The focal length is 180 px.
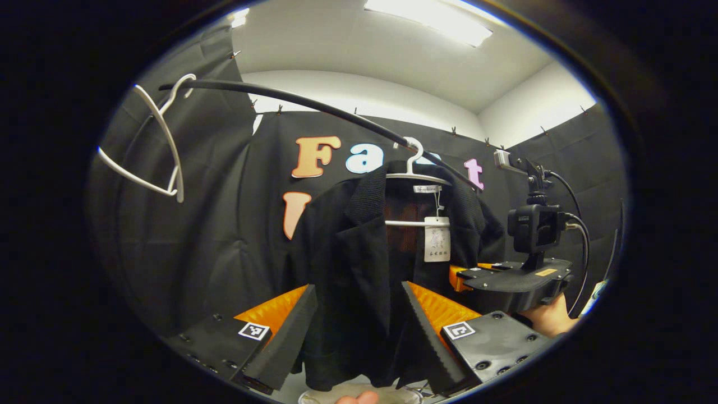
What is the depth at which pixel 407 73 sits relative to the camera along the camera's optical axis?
1.375m

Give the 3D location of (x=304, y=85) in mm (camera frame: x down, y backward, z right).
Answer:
(-1328, -1328, -520)

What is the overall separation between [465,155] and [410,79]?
4.172 ft

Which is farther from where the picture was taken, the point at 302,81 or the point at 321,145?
the point at 302,81

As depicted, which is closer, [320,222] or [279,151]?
[320,222]

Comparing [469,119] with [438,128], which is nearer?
[438,128]

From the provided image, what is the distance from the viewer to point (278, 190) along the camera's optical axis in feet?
3.274

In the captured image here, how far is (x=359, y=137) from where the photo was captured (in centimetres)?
105.6

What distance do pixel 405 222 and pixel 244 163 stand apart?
3.501 feet

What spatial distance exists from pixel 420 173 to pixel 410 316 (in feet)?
0.908

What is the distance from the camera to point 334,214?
280 mm

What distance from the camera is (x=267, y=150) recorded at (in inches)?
39.70

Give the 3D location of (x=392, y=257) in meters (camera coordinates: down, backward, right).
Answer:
(0.100, -0.287, 0.058)

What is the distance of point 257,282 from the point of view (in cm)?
77.1

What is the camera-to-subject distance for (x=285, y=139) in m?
1.037

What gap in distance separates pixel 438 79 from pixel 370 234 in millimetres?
2153

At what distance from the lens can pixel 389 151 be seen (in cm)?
106.4

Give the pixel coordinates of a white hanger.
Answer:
(412, 175)
